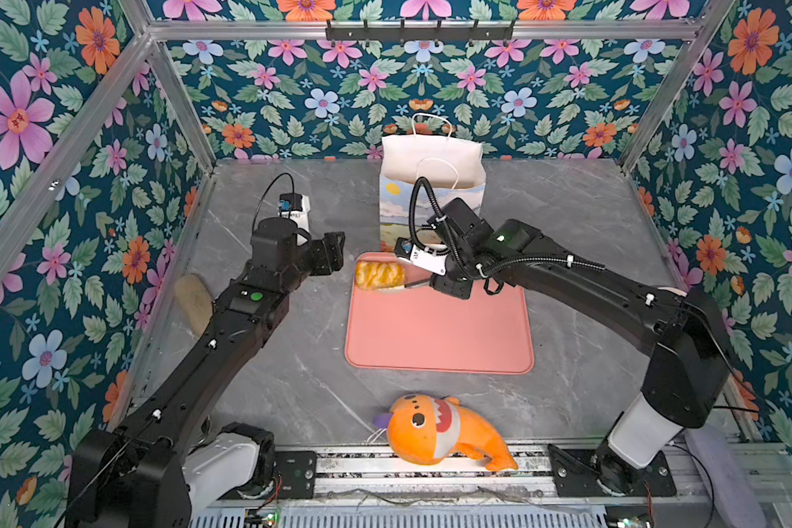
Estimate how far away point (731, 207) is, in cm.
90.3
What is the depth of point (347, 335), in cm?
90.7
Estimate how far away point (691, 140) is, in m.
1.011
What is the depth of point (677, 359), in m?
0.431
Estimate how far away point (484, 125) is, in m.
1.174
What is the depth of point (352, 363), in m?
0.877
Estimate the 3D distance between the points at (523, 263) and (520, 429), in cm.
42.5
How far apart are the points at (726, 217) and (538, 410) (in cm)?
56.1
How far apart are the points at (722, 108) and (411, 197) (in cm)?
71.7
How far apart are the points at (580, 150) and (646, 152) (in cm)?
16.6
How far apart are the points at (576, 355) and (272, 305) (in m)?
0.631
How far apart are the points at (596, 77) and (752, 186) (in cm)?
40.4
